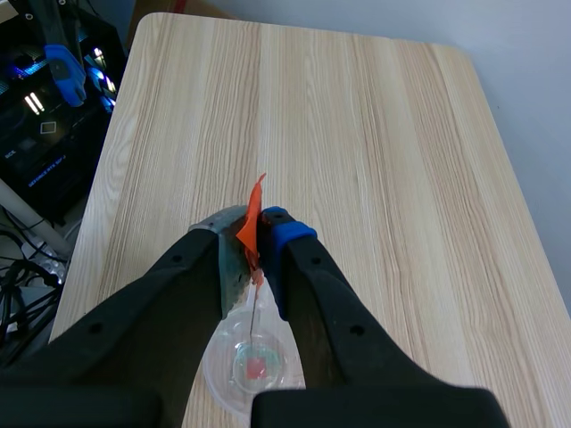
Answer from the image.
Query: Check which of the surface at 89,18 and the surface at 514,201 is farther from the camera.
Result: The surface at 89,18
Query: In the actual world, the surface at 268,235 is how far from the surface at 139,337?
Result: 53mm
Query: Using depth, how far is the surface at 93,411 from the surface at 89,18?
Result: 1146mm
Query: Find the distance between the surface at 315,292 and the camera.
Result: 76mm
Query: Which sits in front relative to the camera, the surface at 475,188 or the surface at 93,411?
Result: The surface at 93,411
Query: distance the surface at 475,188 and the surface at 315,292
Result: 518mm
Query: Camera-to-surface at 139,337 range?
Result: 66mm
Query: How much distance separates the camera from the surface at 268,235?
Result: 111mm
